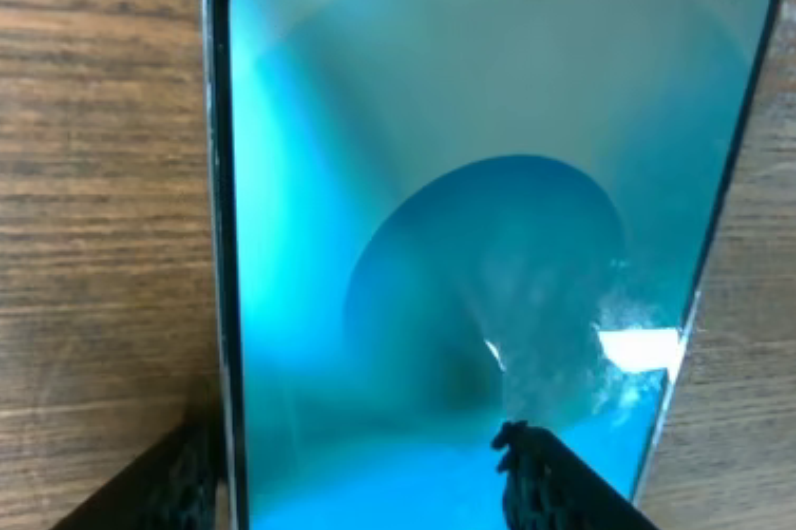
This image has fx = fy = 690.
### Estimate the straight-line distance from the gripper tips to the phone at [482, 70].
The phone at [482, 70] is 55 mm away.

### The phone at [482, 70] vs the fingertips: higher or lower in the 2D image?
The phone at [482, 70] is higher in the 2D image.

